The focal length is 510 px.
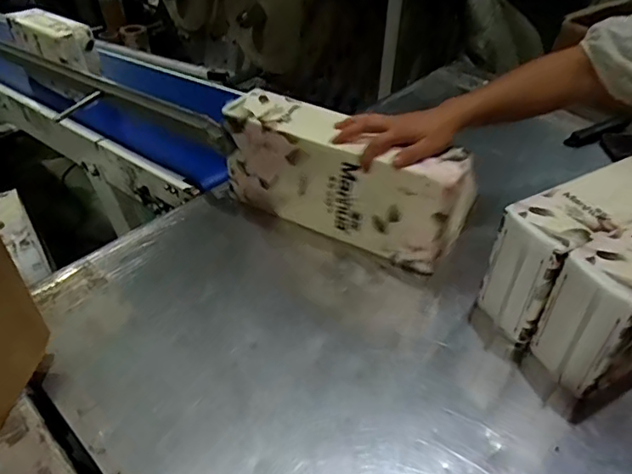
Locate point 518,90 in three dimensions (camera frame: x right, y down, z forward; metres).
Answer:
(0.313, -0.226, 0.781)

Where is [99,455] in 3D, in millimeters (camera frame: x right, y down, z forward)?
(-219, 221, 512)

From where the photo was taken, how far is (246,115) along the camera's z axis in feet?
2.330

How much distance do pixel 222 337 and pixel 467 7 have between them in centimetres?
162.4

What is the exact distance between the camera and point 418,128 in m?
0.650

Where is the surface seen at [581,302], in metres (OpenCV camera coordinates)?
(0.267, 0.066, 0.510)

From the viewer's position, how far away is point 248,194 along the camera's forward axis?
2.607ft

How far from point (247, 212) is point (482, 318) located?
1.257 ft

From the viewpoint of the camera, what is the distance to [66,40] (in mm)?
1092

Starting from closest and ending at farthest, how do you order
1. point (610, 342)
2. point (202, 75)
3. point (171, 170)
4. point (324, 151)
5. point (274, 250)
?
point (610, 342) < point (324, 151) < point (274, 250) < point (171, 170) < point (202, 75)

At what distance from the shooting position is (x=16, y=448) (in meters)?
0.484

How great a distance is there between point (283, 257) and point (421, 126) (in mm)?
292

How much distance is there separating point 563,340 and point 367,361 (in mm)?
217

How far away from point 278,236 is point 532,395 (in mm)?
415

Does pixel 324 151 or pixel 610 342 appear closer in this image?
pixel 610 342

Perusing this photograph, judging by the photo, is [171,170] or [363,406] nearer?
[363,406]

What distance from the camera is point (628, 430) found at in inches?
21.06

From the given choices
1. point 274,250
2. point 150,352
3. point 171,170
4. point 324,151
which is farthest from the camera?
point 171,170

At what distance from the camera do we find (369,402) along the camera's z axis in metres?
0.560

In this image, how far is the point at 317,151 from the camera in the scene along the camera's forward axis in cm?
68.2

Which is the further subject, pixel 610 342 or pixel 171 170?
pixel 171 170

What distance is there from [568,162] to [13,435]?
95.6 centimetres

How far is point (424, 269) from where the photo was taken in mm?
699
